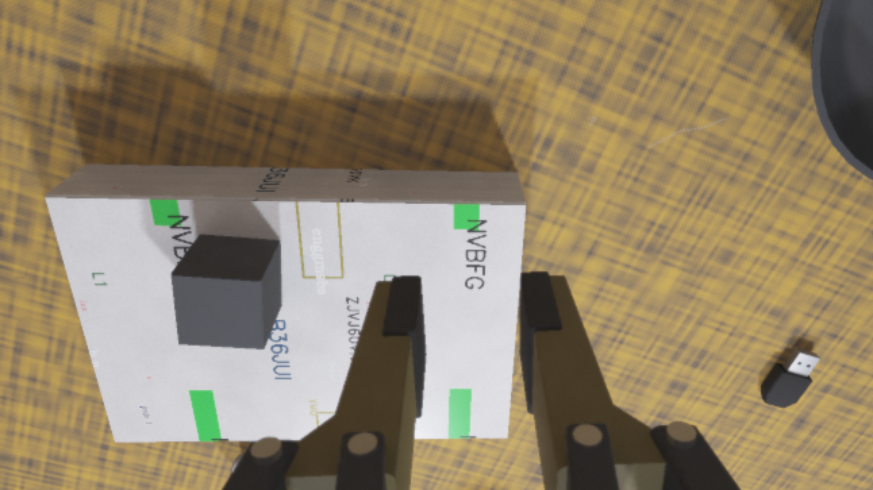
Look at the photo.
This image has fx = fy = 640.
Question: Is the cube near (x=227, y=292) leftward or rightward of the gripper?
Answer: left

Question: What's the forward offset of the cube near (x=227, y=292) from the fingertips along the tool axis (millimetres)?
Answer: around 54 mm

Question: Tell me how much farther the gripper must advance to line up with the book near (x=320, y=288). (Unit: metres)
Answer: around 0.083 m

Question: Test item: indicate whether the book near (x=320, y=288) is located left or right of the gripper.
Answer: left

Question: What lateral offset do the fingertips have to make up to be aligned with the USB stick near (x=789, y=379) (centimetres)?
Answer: right by 15.6 cm

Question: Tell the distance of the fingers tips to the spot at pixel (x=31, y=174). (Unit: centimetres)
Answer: around 20.4 cm

